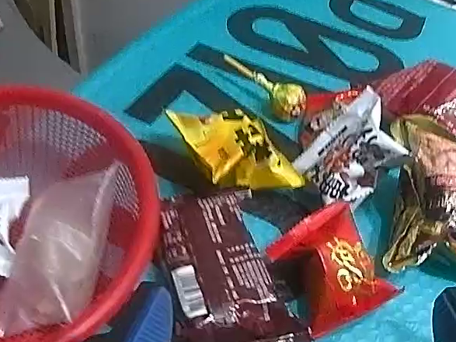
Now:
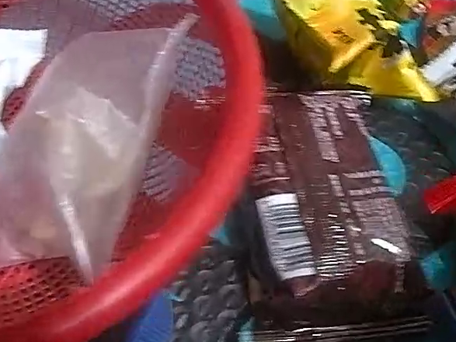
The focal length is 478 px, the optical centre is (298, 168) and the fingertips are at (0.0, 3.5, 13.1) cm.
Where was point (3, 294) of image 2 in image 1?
out of view
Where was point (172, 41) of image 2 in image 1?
[107, 181]
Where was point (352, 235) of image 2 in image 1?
[230, 287]
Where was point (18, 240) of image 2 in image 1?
[30, 315]
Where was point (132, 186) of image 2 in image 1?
[92, 274]
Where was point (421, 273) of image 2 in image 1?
[283, 306]
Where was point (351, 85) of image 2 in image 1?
[235, 186]
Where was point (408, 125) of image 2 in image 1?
[286, 205]
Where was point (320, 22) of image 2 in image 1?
[208, 145]
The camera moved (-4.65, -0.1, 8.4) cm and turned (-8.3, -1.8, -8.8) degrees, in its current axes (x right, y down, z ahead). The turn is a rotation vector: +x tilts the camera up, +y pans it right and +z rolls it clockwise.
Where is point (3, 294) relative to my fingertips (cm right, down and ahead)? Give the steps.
Same point in image 1: out of view, so can't triangulate
Estimated depth ≈ 12.1 cm
Right of the camera ≈ -8.9 cm
Down from the camera ≈ 3.8 cm
Offset = (right, down, depth) - fingertips = (-8.9, 3.8, 12.1) - (0.0, 3.5, 13.1) = (-8.9, 0.3, -1.0) cm
Between the fingers? no
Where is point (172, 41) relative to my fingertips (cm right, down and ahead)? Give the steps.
Same point in image 1: (107, 181)
Lens distortion: too large to triangulate
Estimated depth ≈ 13.9 cm
Right of the camera ≈ -3.9 cm
Down from the camera ≈ -3.9 cm
Offset = (right, down, depth) - fingertips = (-3.9, -3.9, 13.9) - (0.0, 3.5, 13.1) = (-3.9, -7.4, 0.8) cm
Between the fingers? no
